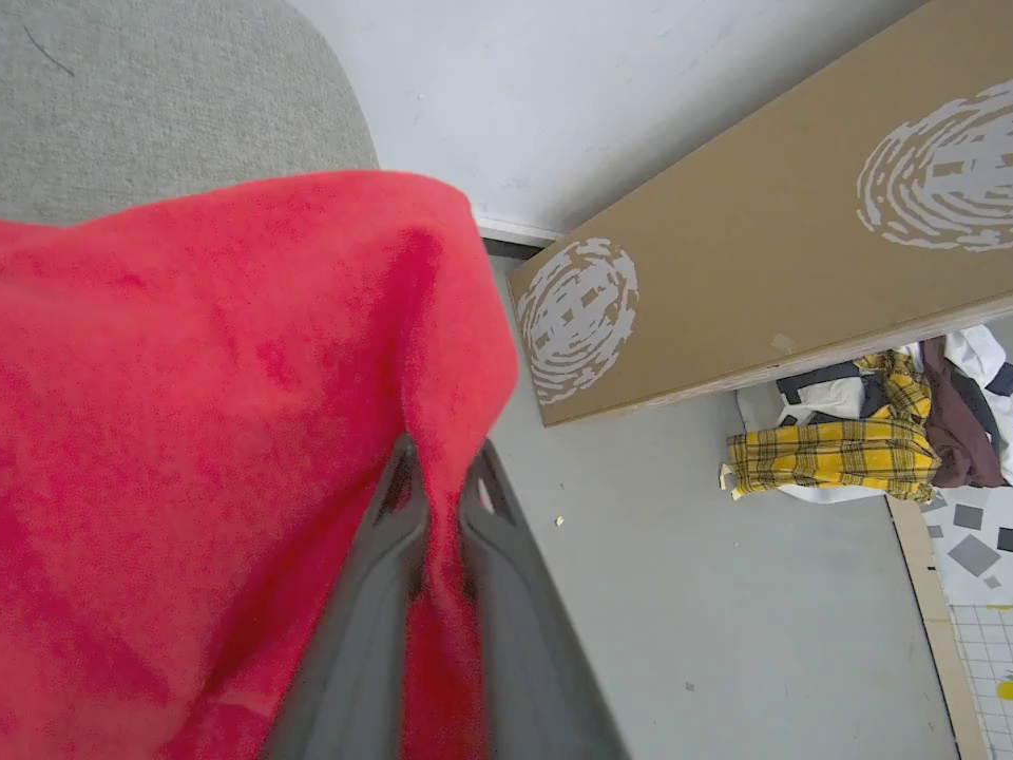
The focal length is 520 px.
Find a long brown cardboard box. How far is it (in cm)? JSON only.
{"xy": [827, 210], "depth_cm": 42.7}
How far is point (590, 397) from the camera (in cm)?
65.2
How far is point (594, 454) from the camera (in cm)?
75.5
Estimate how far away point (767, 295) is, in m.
0.47
